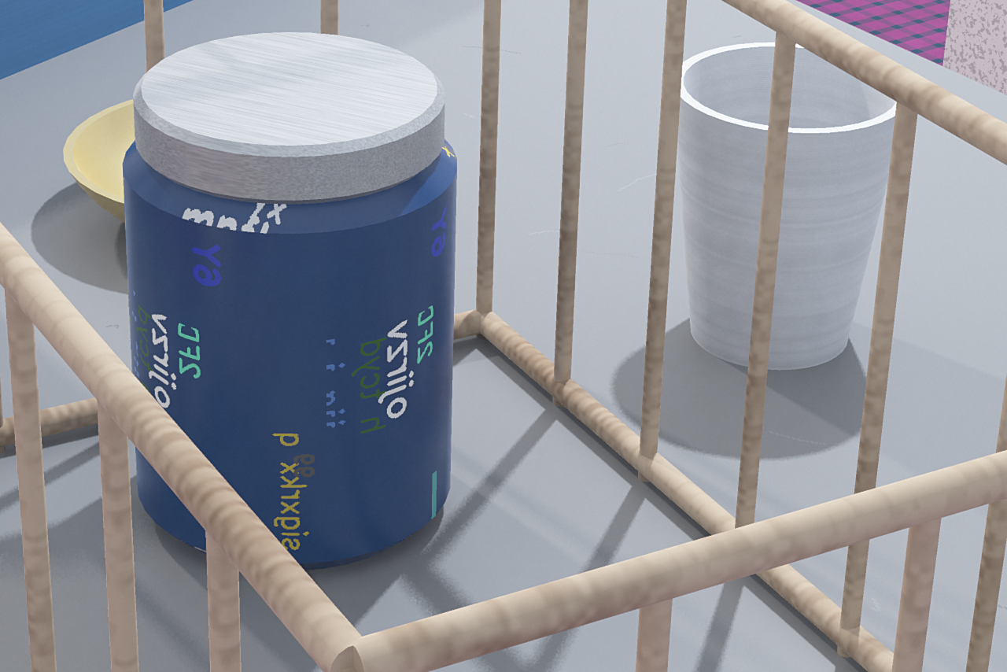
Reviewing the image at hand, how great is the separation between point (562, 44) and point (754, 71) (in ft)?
0.722

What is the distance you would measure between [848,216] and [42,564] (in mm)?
306

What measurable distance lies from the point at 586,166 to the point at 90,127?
0.167 m

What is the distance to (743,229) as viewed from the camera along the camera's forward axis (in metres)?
0.720

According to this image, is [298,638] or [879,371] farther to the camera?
[879,371]

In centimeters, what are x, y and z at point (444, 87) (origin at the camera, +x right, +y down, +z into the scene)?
(-2.1, -9.0, 92.7)

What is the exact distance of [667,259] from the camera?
656mm

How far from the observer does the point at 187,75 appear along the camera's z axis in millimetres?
623

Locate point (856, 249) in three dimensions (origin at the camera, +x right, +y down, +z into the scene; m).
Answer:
(0.101, -0.025, 0.730)

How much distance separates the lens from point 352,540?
637 millimetres

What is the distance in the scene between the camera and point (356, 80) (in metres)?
0.624

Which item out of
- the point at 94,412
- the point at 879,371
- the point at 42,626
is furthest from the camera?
the point at 94,412

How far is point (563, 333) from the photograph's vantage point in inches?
27.97

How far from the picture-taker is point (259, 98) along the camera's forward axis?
2.008 ft

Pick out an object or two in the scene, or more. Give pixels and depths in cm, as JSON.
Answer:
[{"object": "jar", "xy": [296, 284], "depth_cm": 59.9}]

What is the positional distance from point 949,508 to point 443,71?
564mm

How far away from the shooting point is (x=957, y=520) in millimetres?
674

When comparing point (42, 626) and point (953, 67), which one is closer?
point (42, 626)
